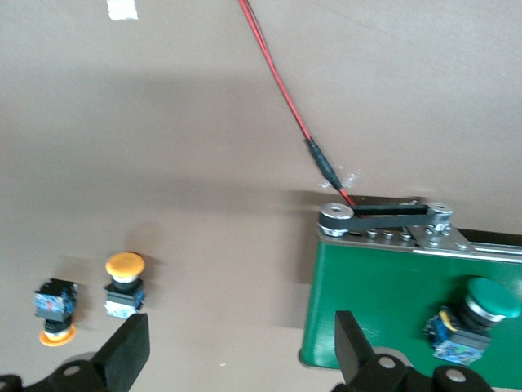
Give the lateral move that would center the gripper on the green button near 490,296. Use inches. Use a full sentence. Compared with the fingertips, the green button near 490,296 sits off to the side by 7.9 inches right.
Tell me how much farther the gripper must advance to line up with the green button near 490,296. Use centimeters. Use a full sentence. Along the gripper's pointing direction, the green button near 490,296 lies ahead of the fingertips by 9.6 centimeters.
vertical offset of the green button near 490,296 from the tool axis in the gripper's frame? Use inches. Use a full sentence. The up/down offset of the green button near 490,296 from the tool axis, in the gripper frame, is 1.1 inches down.
